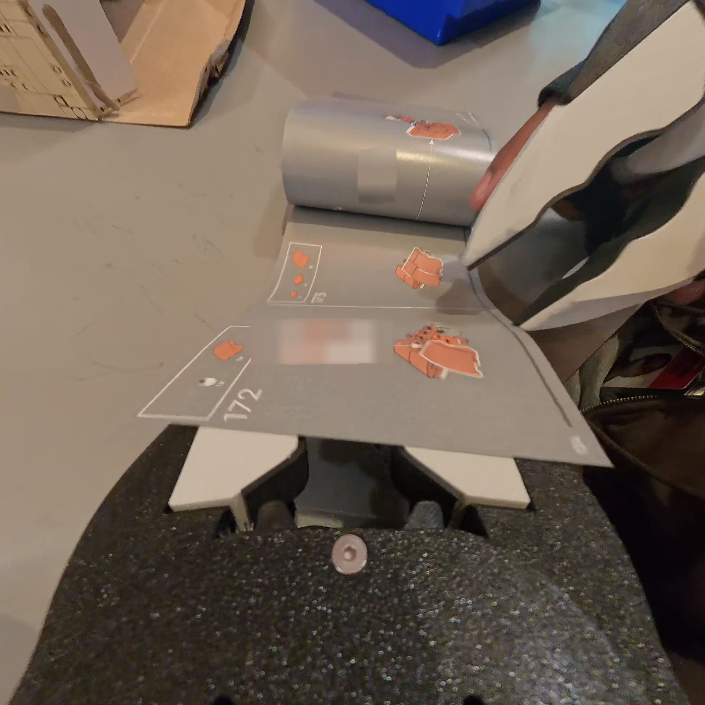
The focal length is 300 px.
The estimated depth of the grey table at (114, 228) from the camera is 20.3 cm.
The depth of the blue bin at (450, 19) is 28.7 cm.
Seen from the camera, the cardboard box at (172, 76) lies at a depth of 26.6 cm.
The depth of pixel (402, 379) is 9.4 cm.
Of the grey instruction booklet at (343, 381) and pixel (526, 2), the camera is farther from pixel (526, 2).
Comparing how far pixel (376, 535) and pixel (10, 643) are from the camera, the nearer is pixel (376, 535).
